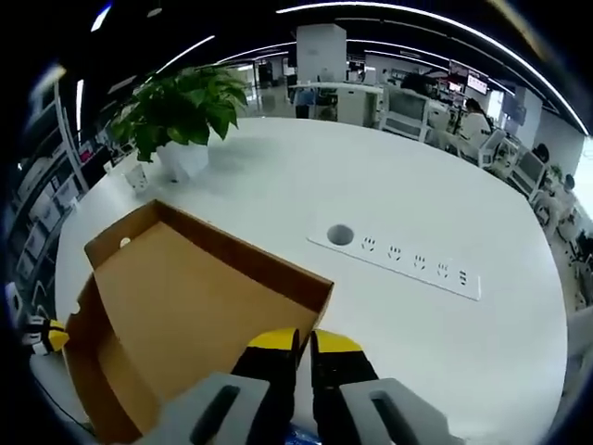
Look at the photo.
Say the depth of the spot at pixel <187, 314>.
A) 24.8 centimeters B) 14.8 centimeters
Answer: B) 14.8 centimeters
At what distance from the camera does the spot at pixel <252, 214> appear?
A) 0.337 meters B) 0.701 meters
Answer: A) 0.337 meters
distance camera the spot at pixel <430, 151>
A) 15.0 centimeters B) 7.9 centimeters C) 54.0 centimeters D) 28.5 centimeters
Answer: C) 54.0 centimeters
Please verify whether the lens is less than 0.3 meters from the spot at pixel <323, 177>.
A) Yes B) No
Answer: B) No
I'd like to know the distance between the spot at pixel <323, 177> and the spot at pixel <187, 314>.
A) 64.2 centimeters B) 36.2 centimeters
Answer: B) 36.2 centimeters
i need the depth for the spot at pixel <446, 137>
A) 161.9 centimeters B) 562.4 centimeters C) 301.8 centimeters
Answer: A) 161.9 centimeters
